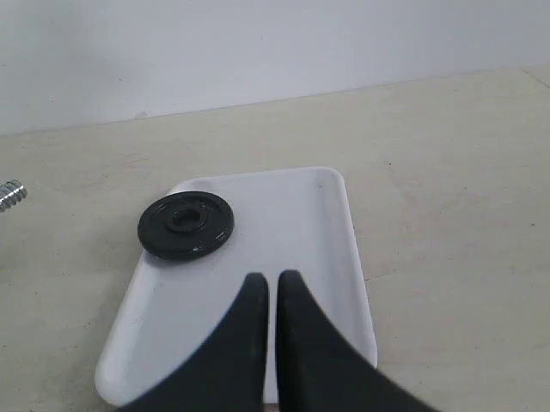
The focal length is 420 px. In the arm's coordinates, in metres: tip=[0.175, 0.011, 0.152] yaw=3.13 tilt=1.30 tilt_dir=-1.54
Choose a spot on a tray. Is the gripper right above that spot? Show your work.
Tray: pixel (331, 249)
Going straight down, the gripper lands: below the picture
Offset right in the picture ~ 0.029 m
Offset up in the picture ~ 0.195 m
Picture right, in the arm's axes = (cos(yaw), sin(yaw)) = (cos(3.13), sin(3.13)) = (-1.000, 0.012)
Picture up, in the arm's axes = (-sin(yaw), cos(yaw)) = (-0.012, -1.000)
Move = offset right * picture right + offset up * picture up = 0.029 * (-1.000, 0.012) + 0.195 * (-0.012, -1.000) = (-0.031, -0.195) m
New position = tip + move = (0.175, 0.011) + (-0.031, -0.195) = (0.144, -0.184) m
Distance to move = sqrt((-0.031)**2 + (-0.195)**2) = 0.197 m
Lined up (within 0.02 m)? 0.197 >= 0.02, so no
